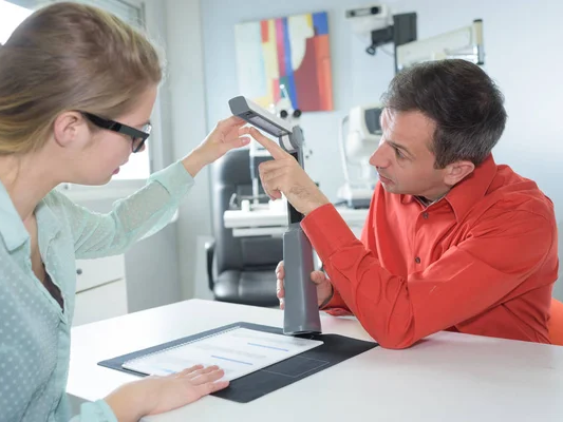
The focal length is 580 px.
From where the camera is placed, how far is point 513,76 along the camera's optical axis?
121 inches

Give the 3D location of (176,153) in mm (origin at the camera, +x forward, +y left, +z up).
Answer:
(3993, 721, 397)

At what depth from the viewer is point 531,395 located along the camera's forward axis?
2.67 ft

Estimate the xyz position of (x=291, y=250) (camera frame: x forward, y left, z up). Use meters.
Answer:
(1.15, -0.02, -0.08)

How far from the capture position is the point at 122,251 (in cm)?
131

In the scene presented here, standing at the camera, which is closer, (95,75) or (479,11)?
(95,75)

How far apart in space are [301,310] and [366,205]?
1.69 meters

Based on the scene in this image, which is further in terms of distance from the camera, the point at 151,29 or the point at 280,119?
the point at 151,29

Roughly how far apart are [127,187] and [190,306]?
2.20 m

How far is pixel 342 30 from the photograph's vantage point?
356 cm

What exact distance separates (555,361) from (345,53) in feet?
9.46

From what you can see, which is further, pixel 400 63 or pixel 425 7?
pixel 425 7

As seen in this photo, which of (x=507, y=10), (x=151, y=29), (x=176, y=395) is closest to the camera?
(x=176, y=395)

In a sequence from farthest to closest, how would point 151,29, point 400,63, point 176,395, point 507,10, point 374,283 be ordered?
point 151,29
point 507,10
point 400,63
point 374,283
point 176,395

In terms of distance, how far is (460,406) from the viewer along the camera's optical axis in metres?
0.78

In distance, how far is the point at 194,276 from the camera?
405 cm

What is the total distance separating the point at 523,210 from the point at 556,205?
6.92ft

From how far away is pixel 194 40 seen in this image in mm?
3886

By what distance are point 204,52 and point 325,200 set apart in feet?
9.88

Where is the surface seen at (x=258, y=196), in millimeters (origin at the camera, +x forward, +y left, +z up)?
(2938, 118, 72)

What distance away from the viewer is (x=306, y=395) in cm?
84

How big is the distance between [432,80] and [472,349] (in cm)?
56

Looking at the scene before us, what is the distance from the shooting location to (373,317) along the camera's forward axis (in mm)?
1077
